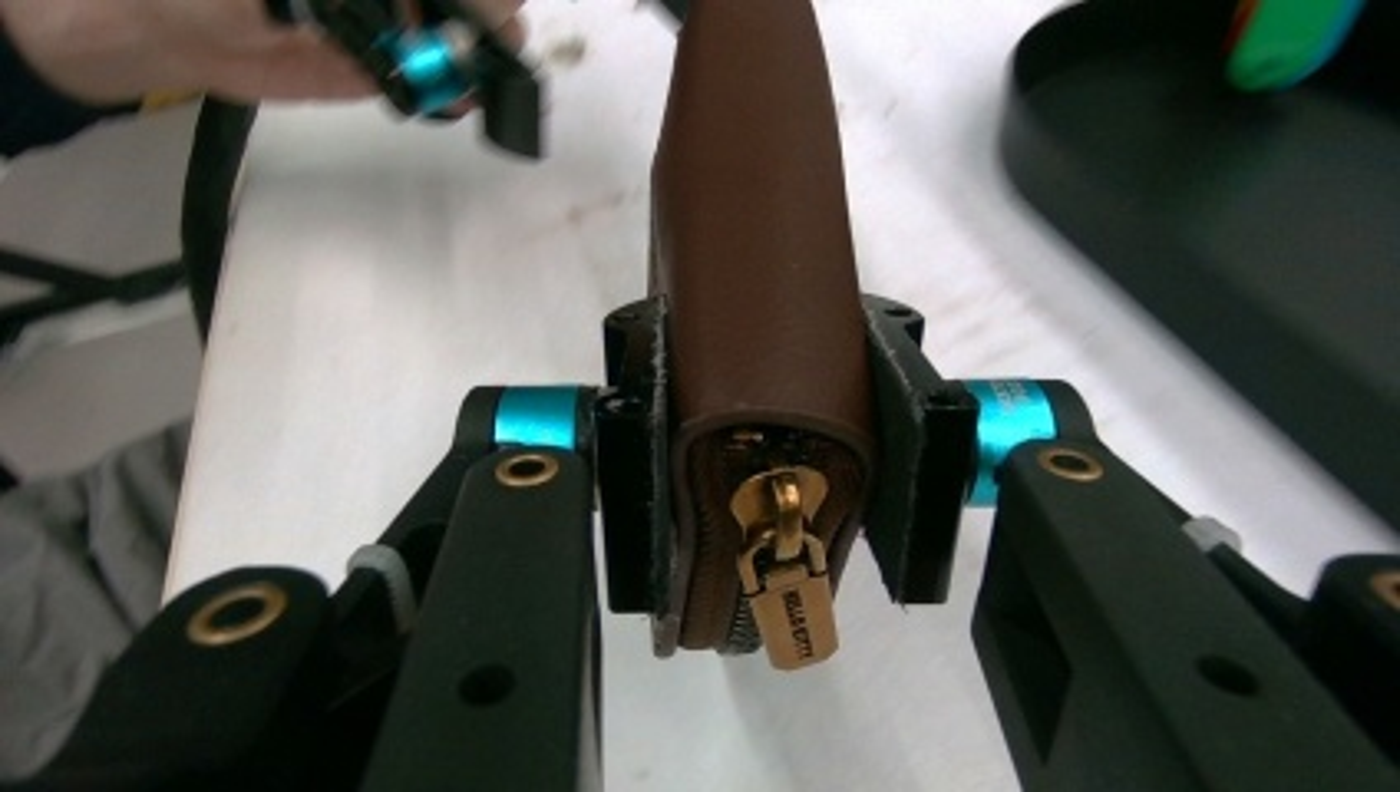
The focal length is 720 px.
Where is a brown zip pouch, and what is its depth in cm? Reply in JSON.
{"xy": [754, 288], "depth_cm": 9.6}
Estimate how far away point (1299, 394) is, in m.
0.17
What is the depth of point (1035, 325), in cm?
21.2
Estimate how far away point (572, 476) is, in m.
0.07
